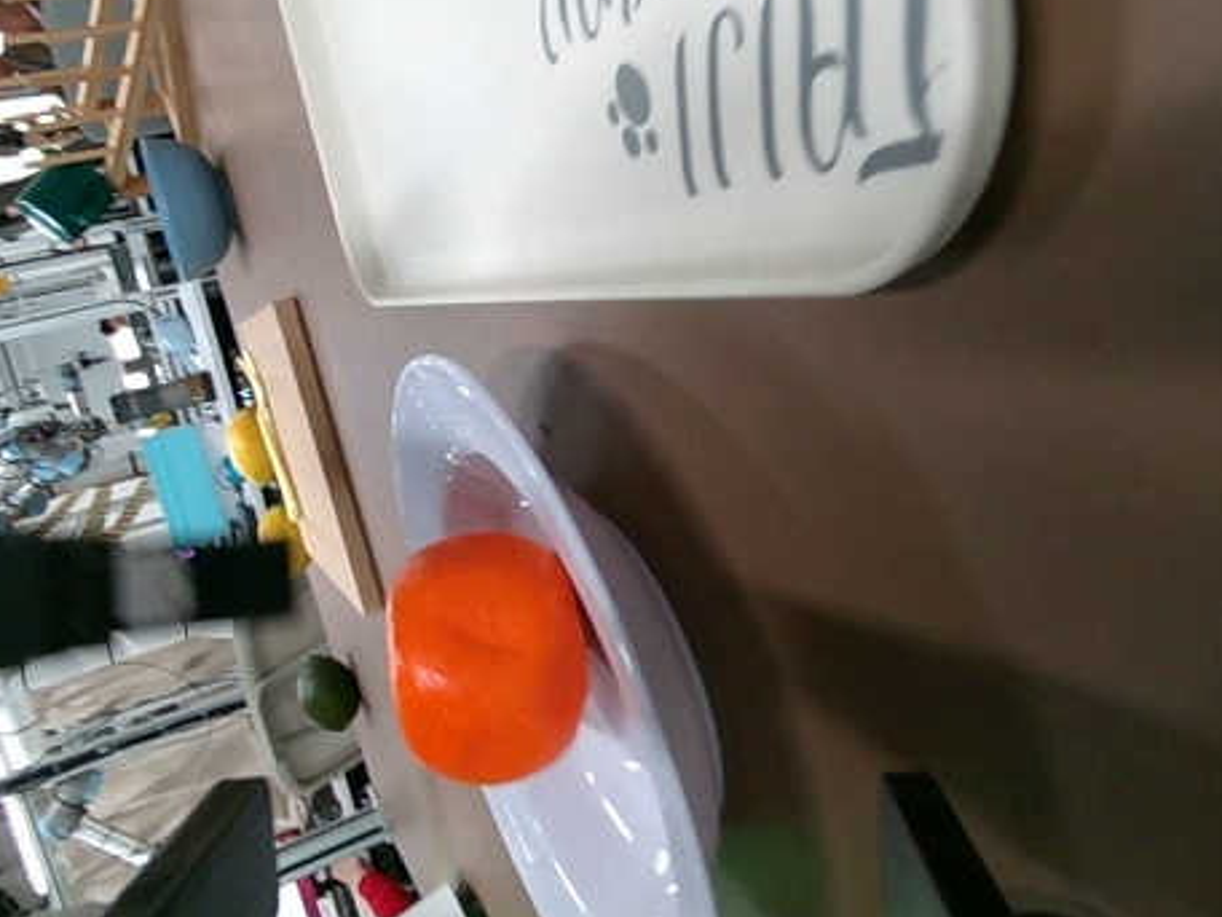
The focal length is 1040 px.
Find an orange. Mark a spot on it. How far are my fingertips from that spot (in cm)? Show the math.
Where the fingertips would meet: at (578, 789), depth ≈ 16.4 cm
Orange: at (489, 642), depth ≈ 27.3 cm
Ahead = object depth - fingertip depth = 27.3 - 16.4 = 10.9 cm
Right of the fingertips ≈ -3.1 cm
Down from the fingertips ≈ 0.1 cm
Total distance = √(ahead² + right² + down²) = √(10.9² + (-3.1)² + 0.1²) = 11.3 cm
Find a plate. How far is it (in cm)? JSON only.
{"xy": [606, 829], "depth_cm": 34.1}
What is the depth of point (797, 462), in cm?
20.2
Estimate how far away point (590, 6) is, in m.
0.219
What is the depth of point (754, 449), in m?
0.216
